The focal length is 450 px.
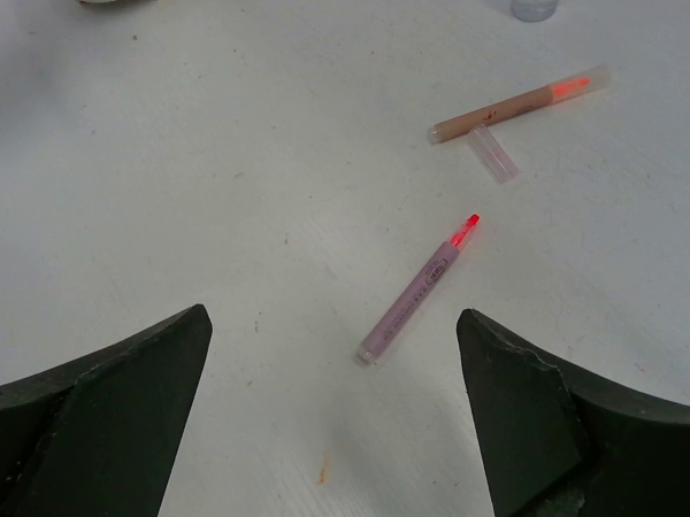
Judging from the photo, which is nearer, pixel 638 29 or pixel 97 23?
pixel 638 29

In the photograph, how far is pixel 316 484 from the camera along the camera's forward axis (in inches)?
8.81

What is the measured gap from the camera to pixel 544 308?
0.238 metres

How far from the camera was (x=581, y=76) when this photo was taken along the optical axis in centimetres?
29.2

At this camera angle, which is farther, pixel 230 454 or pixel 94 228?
pixel 94 228

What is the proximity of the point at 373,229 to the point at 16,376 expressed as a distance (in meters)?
0.245

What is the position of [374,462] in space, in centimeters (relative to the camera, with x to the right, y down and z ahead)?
(1.5, 10.3, 22.3)

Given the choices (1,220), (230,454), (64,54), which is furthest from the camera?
(64,54)

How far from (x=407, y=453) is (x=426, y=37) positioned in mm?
288

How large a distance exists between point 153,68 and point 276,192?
0.599 ft

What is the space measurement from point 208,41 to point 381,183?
21.4 centimetres

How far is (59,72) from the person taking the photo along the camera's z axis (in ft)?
1.335

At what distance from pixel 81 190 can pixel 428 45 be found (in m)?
0.281

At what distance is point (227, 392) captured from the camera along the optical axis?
253 millimetres

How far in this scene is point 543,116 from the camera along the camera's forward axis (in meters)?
0.288

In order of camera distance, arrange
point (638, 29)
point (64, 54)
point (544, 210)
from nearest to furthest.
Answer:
point (544, 210) → point (638, 29) → point (64, 54)

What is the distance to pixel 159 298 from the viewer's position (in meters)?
0.287

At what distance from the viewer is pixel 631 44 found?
11.74 inches

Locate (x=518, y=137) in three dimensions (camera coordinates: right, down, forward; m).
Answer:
(0.110, -0.077, 0.285)

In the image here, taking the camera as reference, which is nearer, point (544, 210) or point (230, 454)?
point (230, 454)

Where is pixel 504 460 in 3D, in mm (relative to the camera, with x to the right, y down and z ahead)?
(38, 49, 106)

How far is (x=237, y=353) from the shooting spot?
0.858ft

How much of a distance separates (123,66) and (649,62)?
1.326ft
